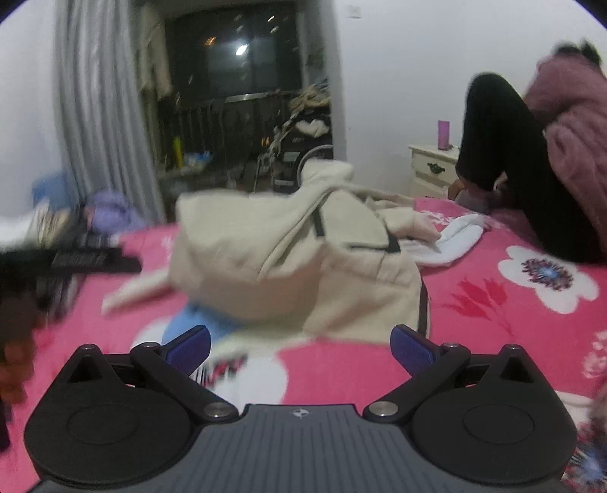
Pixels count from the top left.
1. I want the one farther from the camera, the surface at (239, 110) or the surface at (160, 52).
surface at (239, 110)
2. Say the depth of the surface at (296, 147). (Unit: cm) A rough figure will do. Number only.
194
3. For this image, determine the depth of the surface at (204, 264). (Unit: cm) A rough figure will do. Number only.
30
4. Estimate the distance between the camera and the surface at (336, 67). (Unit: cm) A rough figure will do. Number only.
138
